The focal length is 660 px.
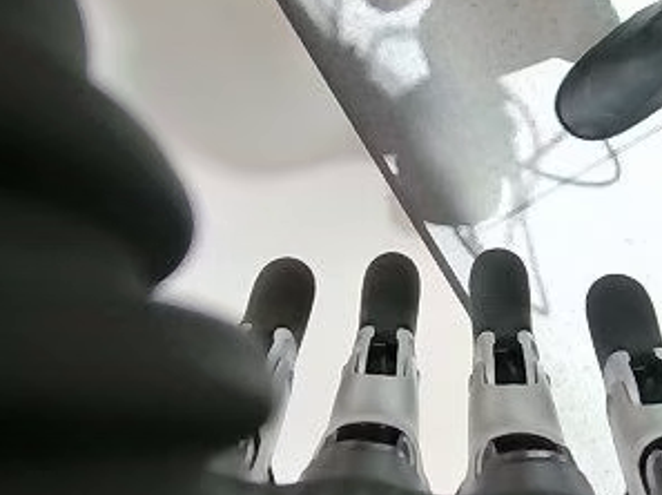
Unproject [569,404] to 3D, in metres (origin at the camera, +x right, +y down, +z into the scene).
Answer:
(0.201, 0.132, 0.533)

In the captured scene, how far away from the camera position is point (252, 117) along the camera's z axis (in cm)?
39.9

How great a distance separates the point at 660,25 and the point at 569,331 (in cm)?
24.0

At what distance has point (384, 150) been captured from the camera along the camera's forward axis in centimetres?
57.1

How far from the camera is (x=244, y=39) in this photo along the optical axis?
0.436 m

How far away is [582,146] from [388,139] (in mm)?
159

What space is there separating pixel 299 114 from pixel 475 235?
0.627 ft

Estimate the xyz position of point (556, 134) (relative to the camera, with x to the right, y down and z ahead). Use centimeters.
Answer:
(17.9, -9.0, 52.0)

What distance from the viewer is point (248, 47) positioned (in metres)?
0.436

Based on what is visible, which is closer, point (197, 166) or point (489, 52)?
point (197, 166)

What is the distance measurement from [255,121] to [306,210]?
0.192 feet

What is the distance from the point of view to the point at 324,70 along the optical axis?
581 mm

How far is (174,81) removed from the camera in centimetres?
35.0

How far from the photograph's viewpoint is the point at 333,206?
429 millimetres

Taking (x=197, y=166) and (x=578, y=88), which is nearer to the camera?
(x=197, y=166)

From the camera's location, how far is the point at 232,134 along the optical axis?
1.206 feet

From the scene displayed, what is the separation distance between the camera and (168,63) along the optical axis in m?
0.355

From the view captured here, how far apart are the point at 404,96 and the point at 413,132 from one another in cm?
3.0

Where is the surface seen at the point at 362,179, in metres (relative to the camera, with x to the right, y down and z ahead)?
(0.024, -0.049, 0.489)

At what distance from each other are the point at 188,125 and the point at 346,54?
0.267m
